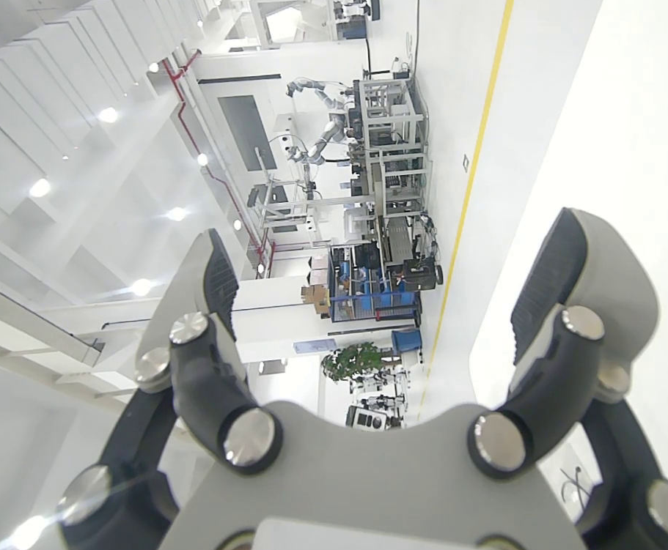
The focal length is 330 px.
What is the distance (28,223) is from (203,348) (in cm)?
577.0

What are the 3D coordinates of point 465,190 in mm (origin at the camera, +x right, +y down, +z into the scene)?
(1159, -746, 2636)

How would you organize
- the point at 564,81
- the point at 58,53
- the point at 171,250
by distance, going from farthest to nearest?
the point at 171,250 → the point at 58,53 → the point at 564,81

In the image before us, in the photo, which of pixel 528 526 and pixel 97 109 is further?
pixel 97 109

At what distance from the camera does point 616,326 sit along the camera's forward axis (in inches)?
2.88

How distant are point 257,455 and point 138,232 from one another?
274.23 inches

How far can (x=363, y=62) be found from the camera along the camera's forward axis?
542.9 cm

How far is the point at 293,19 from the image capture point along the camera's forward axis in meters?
5.464

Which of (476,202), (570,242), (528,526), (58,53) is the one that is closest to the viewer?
(528,526)

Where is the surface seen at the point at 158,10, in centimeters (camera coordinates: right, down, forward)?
(-240.0, -362.5, 416.6)

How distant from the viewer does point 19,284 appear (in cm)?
486.1

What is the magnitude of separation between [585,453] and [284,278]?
6498 millimetres

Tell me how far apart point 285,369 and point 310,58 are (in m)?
6.635

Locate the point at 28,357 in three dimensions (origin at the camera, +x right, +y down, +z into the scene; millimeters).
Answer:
(-4360, 1049, 5782)

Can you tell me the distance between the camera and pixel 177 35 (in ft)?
14.902

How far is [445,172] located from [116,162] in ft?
14.645

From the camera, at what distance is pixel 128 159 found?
4.861m

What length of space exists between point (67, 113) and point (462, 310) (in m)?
4.619

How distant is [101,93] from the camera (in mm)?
3828

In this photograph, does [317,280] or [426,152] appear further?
[317,280]

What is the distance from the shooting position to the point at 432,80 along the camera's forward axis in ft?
10.385

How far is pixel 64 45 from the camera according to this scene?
132.20 inches

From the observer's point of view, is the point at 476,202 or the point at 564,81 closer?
the point at 564,81
